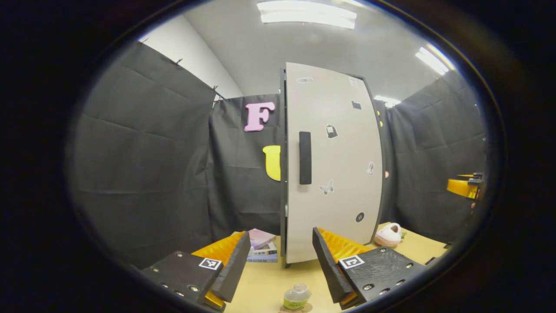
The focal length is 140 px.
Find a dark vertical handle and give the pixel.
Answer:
(305, 158)

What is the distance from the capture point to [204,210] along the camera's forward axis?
3.171ft

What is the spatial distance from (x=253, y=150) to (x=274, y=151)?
6.88 inches

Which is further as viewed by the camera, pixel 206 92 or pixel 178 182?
pixel 206 92

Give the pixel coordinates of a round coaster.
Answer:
(305,309)

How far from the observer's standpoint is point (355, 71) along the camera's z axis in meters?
1.74

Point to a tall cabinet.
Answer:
[286, 173]

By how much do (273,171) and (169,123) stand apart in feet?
2.96

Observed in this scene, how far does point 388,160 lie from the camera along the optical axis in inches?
39.42

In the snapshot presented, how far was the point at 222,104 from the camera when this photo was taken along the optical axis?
1.31m

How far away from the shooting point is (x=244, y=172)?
1.11m

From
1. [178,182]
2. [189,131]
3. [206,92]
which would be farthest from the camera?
[206,92]

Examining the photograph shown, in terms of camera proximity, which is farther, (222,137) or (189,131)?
(222,137)

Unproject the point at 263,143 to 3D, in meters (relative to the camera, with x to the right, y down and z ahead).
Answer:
(-0.125, -0.133, 1.184)

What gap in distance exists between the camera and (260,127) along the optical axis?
124.7 centimetres

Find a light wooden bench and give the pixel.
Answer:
(269, 283)

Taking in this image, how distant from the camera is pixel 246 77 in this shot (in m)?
2.51

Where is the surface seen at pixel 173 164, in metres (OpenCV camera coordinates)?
(-0.715, 0.057, 0.764)

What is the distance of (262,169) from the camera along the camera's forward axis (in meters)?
1.10

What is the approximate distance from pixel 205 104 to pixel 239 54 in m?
1.58

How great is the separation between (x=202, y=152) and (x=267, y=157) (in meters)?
0.58
